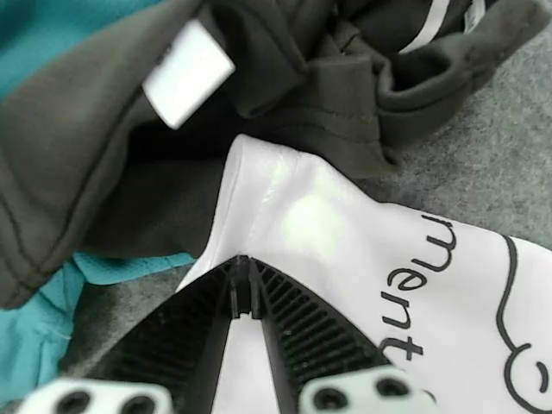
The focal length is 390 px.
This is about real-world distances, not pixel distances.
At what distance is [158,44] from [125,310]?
0.101 m

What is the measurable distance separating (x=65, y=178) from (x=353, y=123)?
0.212ft

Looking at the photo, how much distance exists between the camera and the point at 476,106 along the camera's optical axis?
148 millimetres

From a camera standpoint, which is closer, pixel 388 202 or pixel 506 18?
pixel 506 18

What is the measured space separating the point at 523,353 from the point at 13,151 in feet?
0.576

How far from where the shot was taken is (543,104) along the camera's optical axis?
15.0 cm

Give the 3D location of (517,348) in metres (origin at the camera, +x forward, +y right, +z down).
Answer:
(0.147, 0.094, 0.054)

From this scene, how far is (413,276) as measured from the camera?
0.459ft

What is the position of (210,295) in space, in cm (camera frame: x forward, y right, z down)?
(10.4, -1.5, 2.4)

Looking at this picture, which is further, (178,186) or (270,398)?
(270,398)

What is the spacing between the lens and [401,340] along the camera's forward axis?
0.142 meters

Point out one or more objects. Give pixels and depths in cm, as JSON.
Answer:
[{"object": "crumpled dark olive shirt", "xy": [285, 78], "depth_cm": 8.7}, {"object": "teal shirt", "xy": [34, 337], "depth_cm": 11.8}]

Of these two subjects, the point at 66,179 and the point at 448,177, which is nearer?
the point at 66,179

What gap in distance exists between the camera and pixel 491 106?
0.148 metres

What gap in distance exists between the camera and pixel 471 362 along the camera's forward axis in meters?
0.147

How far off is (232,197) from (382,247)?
56 millimetres

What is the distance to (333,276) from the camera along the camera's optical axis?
0.135 meters

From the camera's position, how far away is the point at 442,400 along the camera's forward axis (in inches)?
5.82
